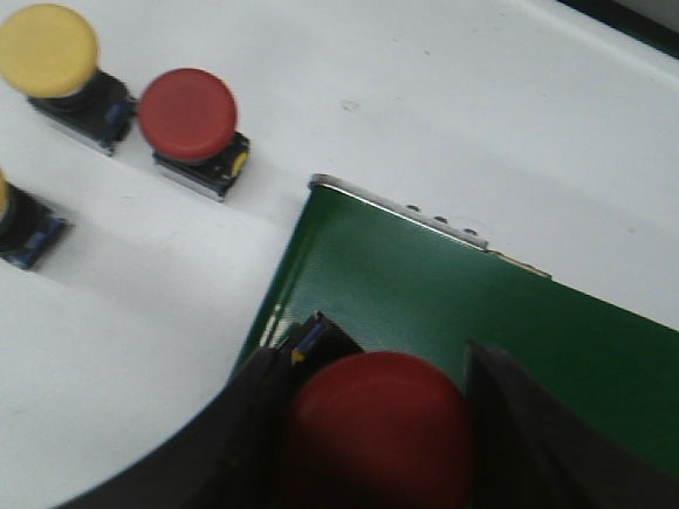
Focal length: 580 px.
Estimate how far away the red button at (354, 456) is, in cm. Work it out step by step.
Real size ~ 3.5 cm
Opposite edges: (278, 456), (473, 456)
Size in the image = 473 - 278 = 195 px
Distance from the camera = focal length * real size / size in the image = 580 * 3.5 / 195 = 10.4 cm
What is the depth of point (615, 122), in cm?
34.9
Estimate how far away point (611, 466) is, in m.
0.071
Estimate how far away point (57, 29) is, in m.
0.228
